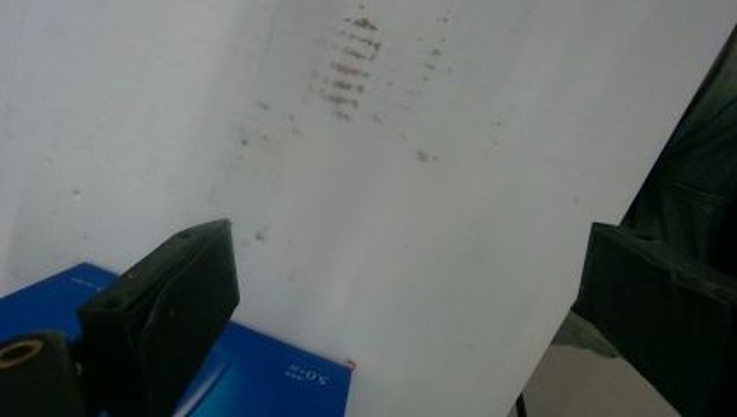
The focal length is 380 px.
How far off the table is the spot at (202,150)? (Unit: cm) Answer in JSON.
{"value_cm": 0.0}
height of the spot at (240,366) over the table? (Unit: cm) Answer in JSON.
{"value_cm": 4.9}
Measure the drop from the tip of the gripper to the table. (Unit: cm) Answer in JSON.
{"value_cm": 18.0}
